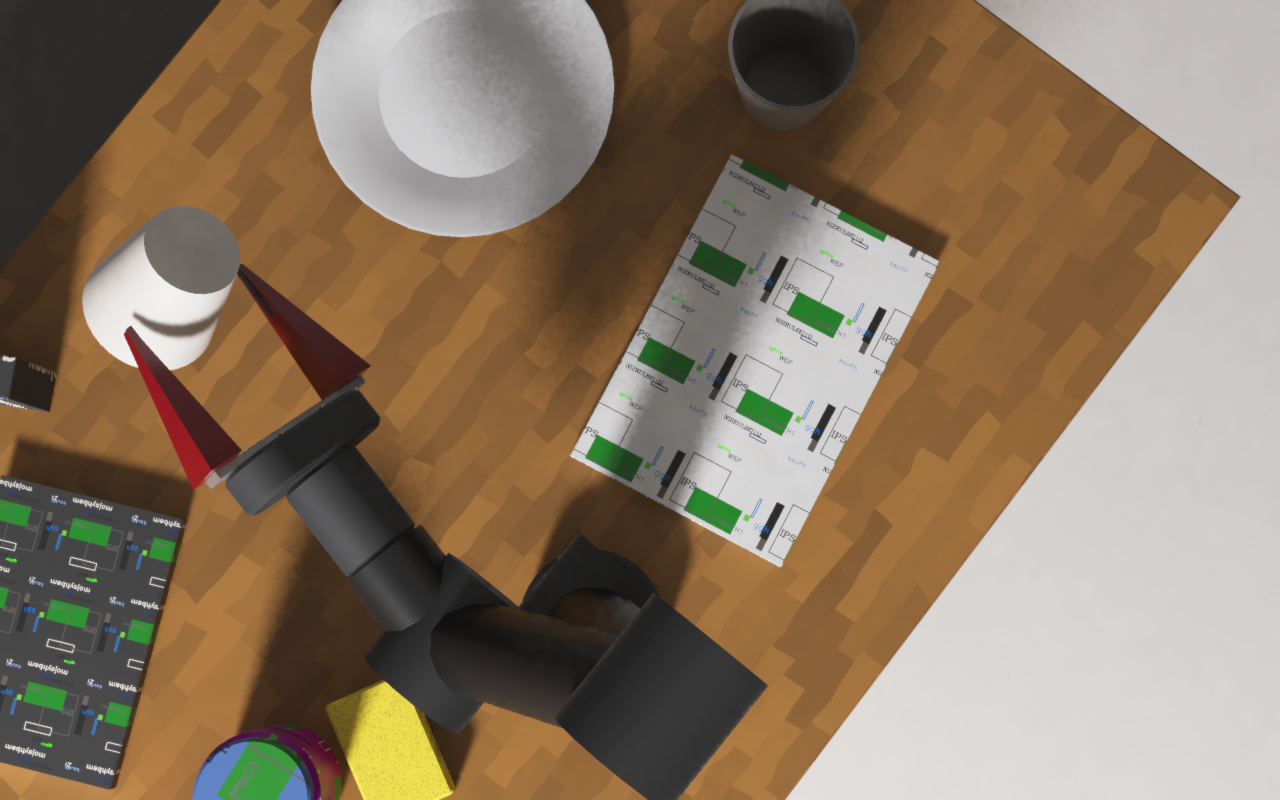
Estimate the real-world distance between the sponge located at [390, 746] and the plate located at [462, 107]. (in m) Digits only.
0.45
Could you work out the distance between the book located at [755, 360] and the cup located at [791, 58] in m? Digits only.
0.22
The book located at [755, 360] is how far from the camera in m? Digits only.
1.35
